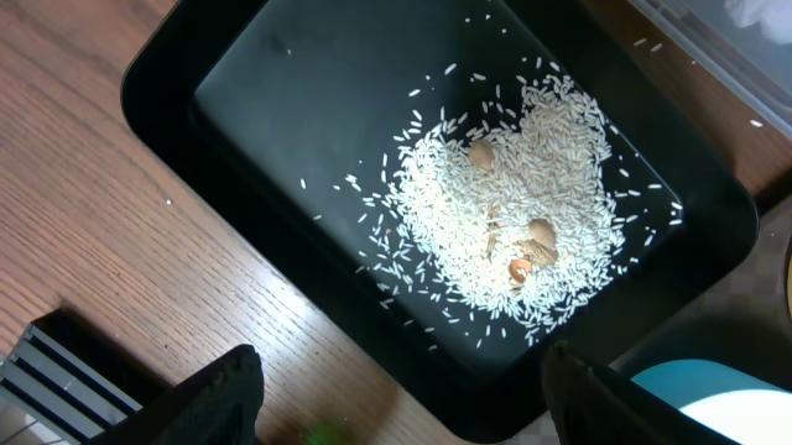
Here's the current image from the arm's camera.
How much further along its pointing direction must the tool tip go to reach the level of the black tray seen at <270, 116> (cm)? Roughly 16.0 centimetres ahead of the tips.
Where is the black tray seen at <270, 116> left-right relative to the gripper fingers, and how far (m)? 0.073 metres left.
